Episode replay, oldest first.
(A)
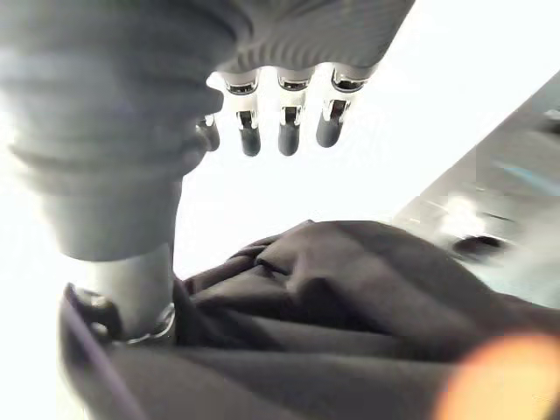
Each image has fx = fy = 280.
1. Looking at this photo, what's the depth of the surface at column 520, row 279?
30.1 cm
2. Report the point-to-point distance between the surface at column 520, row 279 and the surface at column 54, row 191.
41.2 cm
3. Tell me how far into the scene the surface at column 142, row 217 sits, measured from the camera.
8.8 cm
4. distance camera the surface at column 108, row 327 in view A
10.7 cm
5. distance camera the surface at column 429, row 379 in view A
9.1 cm
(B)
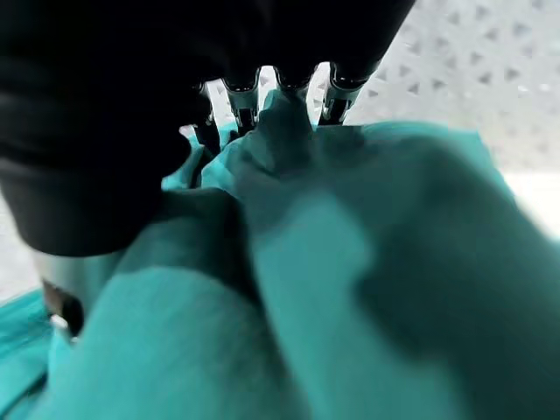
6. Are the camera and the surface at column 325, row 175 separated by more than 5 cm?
yes
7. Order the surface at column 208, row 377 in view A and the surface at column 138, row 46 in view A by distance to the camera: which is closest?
the surface at column 138, row 46 in view A
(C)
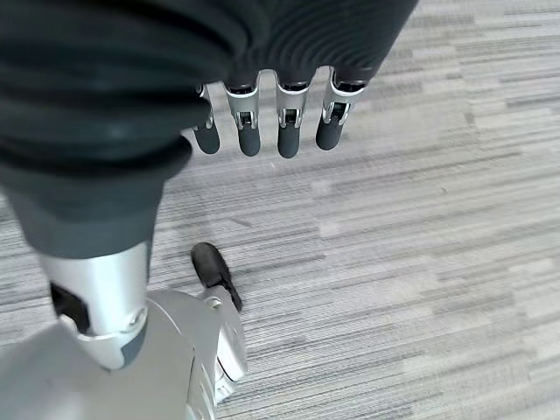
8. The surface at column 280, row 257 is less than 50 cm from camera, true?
no
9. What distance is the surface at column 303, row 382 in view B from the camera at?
5.2 cm
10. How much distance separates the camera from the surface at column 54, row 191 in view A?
7.6 cm
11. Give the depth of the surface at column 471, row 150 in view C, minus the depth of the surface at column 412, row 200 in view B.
58.1 cm
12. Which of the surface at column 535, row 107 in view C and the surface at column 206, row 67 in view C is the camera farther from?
the surface at column 535, row 107 in view C
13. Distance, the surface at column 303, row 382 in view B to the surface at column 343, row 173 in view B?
5.4 cm
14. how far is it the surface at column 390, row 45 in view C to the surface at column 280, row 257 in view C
53.4 cm
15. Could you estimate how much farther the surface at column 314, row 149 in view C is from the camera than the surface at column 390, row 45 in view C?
53.7 cm
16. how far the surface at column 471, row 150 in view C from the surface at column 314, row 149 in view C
37.1 cm
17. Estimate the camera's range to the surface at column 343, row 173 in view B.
7.9 cm
